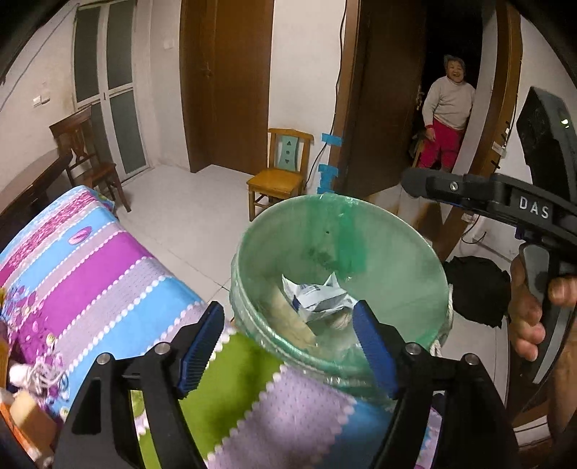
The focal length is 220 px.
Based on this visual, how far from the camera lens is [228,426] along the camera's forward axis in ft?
0.332

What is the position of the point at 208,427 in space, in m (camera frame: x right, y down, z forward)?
(-0.050, 0.114, 0.098)

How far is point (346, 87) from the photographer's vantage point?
32.92 inches

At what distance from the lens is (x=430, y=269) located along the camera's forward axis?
233 millimetres

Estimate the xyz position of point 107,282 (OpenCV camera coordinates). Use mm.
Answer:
(-180, 37, 165)

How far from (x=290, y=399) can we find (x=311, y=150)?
4.000ft

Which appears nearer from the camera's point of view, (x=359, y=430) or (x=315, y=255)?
(x=359, y=430)

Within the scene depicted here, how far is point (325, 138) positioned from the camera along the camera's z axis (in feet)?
3.468

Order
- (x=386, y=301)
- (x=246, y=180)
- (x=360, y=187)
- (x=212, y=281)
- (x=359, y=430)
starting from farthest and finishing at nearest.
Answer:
(x=246, y=180)
(x=360, y=187)
(x=212, y=281)
(x=386, y=301)
(x=359, y=430)

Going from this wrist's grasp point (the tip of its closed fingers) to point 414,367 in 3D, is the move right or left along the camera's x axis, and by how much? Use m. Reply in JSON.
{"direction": "right", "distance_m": 0.042}

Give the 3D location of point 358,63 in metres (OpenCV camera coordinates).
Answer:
(0.346, -0.893, 0.771)

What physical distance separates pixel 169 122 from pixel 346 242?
200.2 cm

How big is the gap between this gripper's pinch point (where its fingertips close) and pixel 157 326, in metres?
0.108

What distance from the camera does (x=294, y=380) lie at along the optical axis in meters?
0.129

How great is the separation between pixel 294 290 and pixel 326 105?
1.026m

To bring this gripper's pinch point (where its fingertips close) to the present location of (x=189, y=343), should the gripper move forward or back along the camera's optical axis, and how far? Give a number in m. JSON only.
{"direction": "back", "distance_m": 0.057}

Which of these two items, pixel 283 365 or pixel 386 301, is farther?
pixel 386 301

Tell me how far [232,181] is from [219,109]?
62.1 cm

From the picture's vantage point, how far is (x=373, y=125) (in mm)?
1172

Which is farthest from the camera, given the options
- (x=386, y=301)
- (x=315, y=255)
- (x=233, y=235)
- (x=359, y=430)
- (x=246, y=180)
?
(x=246, y=180)

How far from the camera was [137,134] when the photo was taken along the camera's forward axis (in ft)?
5.183

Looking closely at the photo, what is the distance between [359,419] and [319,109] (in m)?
1.200

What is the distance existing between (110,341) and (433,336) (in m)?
0.286

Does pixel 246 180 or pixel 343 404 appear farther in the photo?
pixel 246 180

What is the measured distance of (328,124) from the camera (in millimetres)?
1011

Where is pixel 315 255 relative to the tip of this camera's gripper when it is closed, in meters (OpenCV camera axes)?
(0.043, -0.020, 0.218)

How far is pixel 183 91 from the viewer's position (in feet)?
4.180
